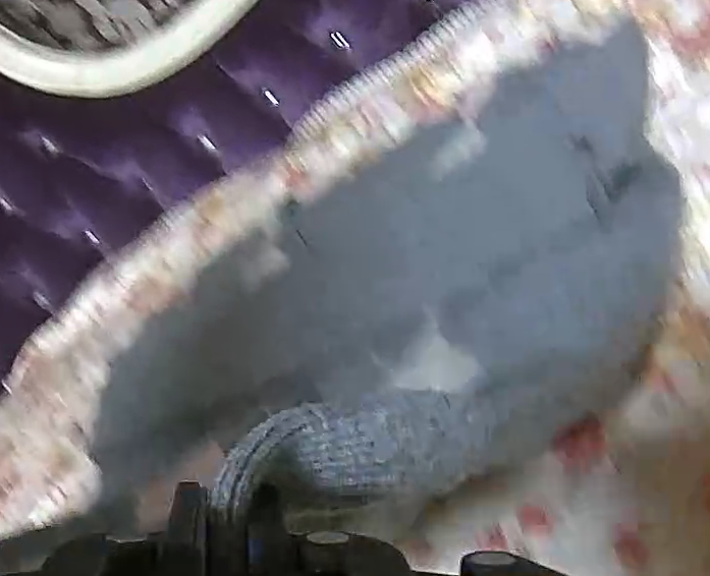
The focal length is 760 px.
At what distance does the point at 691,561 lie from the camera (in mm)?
188

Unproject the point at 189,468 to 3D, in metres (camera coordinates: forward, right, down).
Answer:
(0.392, -0.087, 0.097)

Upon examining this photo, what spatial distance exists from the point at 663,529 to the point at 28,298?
802 mm

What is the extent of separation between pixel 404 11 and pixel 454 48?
0.09 metres

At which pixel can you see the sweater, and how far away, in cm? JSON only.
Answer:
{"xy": [471, 269], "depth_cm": 35.6}

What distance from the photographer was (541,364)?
276 mm

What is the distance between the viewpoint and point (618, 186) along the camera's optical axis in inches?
12.71

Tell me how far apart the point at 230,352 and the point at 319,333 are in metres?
0.08

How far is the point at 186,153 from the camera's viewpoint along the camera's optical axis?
0.78 meters

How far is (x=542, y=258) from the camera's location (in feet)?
1.06

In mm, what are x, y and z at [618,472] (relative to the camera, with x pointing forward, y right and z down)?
(227, 85, 57)

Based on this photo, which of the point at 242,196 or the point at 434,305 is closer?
the point at 434,305

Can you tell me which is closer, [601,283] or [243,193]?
[601,283]

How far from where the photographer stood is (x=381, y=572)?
89 millimetres

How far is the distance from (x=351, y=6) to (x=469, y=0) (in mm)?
105

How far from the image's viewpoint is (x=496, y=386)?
0.924 feet

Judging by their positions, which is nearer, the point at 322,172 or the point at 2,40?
the point at 322,172

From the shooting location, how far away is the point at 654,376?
0.25 meters
